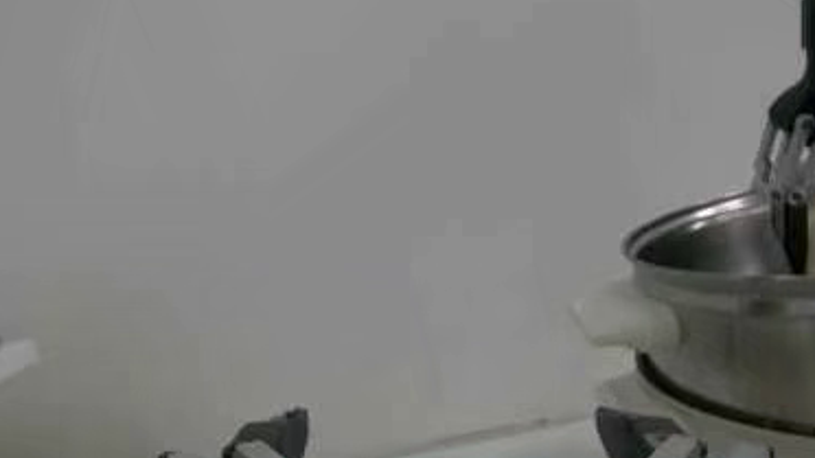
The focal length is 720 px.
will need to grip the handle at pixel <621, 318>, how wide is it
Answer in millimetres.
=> roughly 56 mm
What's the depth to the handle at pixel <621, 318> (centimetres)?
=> Approximately 38 cm.
